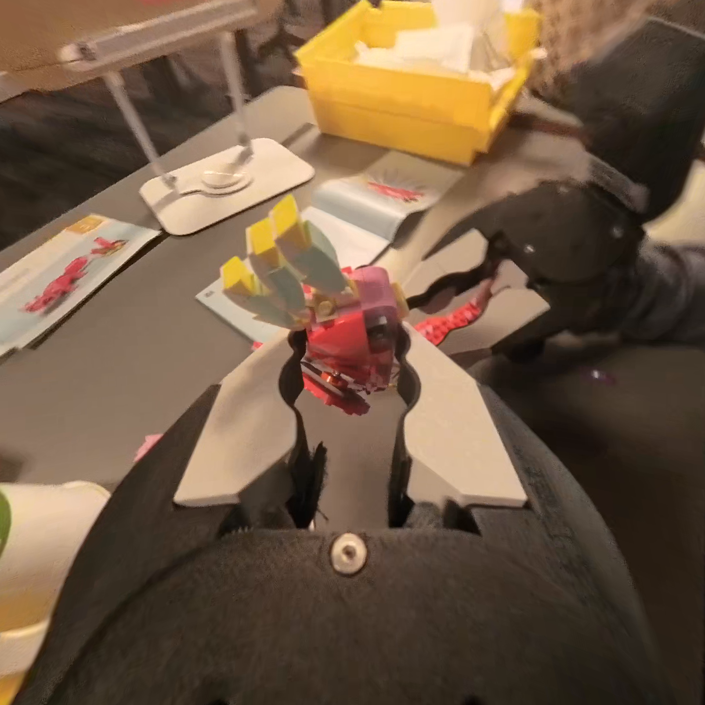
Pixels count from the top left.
Say the depth of the surface at (104, 107).
1: 791.1 cm
2: 231.9 cm
3: 428.4 cm
Answer: 2: 231.9 cm
Depth to the surface at (92, 2), please.
1: 42.0 cm
2: 109.0 cm
3: 26.1 cm
4: 67.7 cm
Answer: 3: 26.1 cm
Using depth, how far is the surface at (584, 80) from the surface at (104, 107)?
1: 512.2 cm
2: 350.8 cm
Answer: 2: 350.8 cm
In terms of distance from the camera, by what margin does the surface at (105, 307) exceed the surface at (584, 80)?
1: 85.4 cm
2: 21.5 cm
3: 42.8 cm
Answer: 2: 21.5 cm
